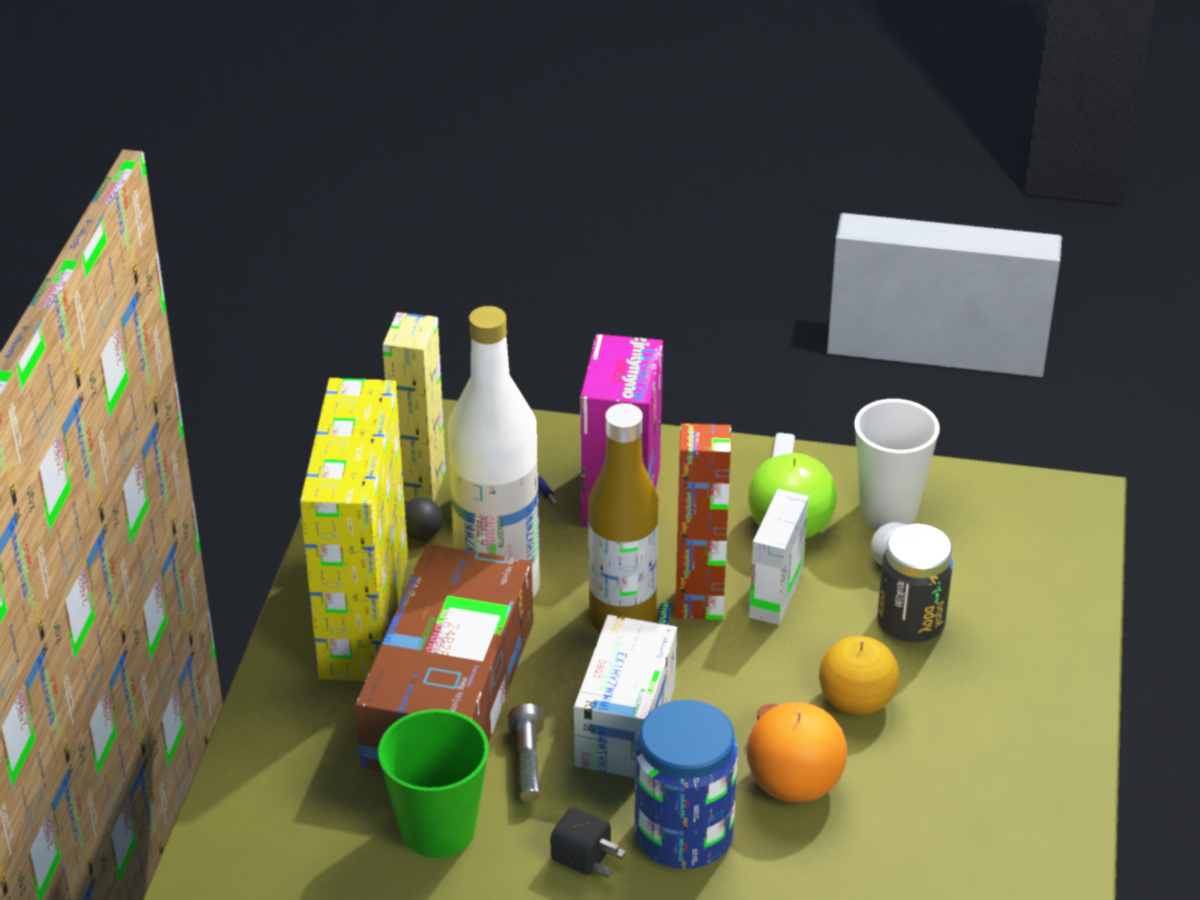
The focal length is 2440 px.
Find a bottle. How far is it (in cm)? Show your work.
Pixel: (623, 526)
Edges: (589, 518), (657, 518)
Size in the image = 657 - 589 = 68 px
Physical size ~ 5.8 cm
Distance = focal length * physical size / size in the image = 2440 * 5.8 / 68 = 208.1 cm
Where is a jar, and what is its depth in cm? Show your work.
Pixel: (915, 583)
Edges: (908, 641), (921, 525)
Size in the image = sqrt((921 - 908)**2 + (641 - 525)**2) = 117 px
Physical size ~ 10.4 cm
Distance = focal length * physical size / size in the image = 2440 * 10.4 / 117 = 216.9 cm
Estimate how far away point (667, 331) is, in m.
3.734
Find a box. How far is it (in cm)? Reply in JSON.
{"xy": [354, 525], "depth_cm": 200.3}
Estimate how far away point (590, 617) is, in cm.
217.3
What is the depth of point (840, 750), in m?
1.983
